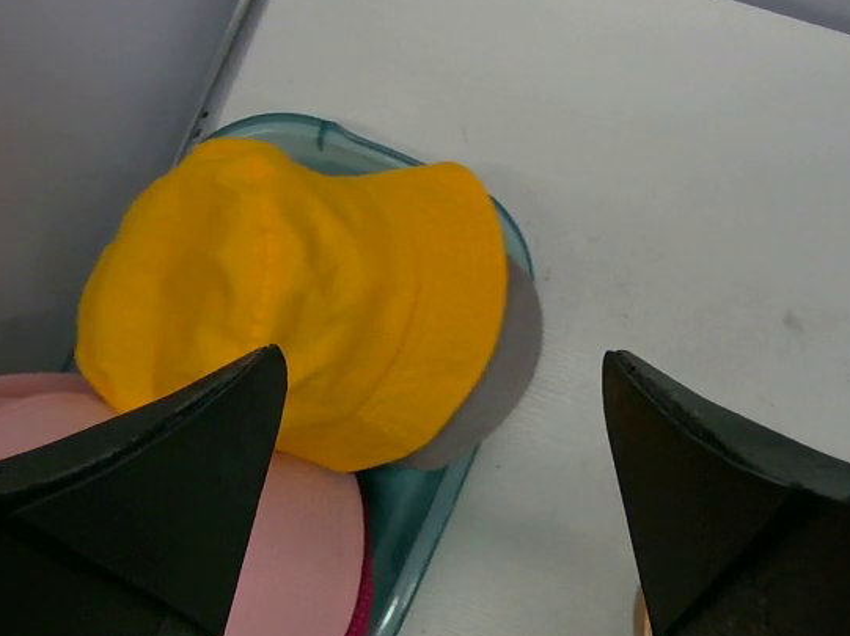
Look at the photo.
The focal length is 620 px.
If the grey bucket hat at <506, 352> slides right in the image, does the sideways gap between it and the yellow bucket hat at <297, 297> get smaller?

No.

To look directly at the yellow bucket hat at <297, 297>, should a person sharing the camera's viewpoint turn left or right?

Left.

